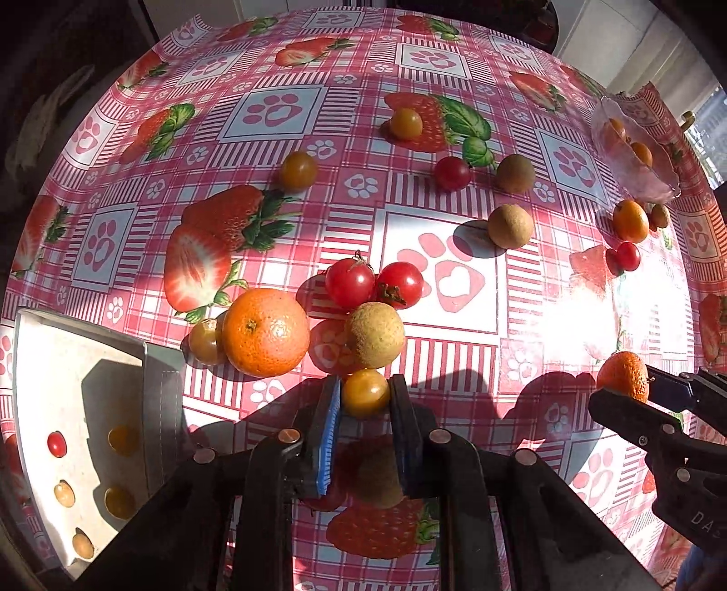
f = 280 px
Input: After swapping the tangerine at pixel (266, 335) with the red tomato at pixel (400, 282), is the tangerine at pixel (266, 335) on the right or left side of the red tomato at pixel (400, 282), as seen by the camera?
Output: Right
Input: Counting objects from the left edge of the photo, would the tangerine at pixel (266, 335) be counted before the red tomato at pixel (400, 282)?
Output: Yes
Input: If a second camera were placed far out along the first camera's view direction, facing back at it, which object would it see as closer, the tangerine at pixel (266, 335) or the small yellow tomato at pixel (407, 126)?
Output: The small yellow tomato
Input: If a horizontal line sweeps up the photo from its bottom edge, which would it touch first, the small yellow tomato at pixel (407, 126) or the tangerine at pixel (266, 335)?
Output: The tangerine
